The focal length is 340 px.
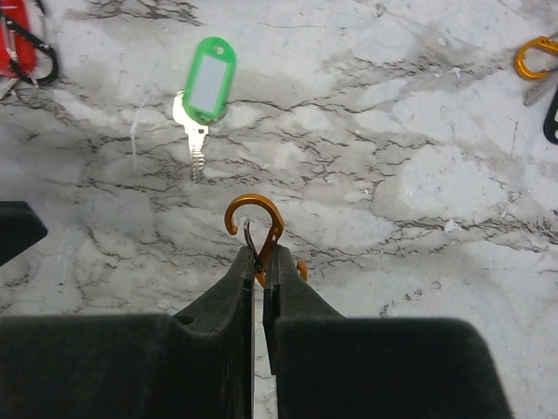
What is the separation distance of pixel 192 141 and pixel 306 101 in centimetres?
6.9

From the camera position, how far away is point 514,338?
21.3 centimetres

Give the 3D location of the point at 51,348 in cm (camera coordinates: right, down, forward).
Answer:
(-2.2, 1.3, 3.2)

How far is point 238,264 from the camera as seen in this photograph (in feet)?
0.385

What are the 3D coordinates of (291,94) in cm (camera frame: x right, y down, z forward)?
(0.6, -6.7, 19.7)

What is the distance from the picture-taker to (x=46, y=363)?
0.031m

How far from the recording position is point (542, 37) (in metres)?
0.197

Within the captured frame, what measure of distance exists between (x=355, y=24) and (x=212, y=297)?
0.178m

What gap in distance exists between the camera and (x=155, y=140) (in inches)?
7.69

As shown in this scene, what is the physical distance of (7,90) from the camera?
0.619ft

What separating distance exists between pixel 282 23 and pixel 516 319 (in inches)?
9.02

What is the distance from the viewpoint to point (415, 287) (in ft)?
0.683

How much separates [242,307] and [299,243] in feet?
0.399

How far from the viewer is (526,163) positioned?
206 millimetres

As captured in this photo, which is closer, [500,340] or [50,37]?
[50,37]

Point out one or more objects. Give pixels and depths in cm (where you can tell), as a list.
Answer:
- black tag (551, 119)
- orange S-shaped clip (255, 223): 20.1 cm
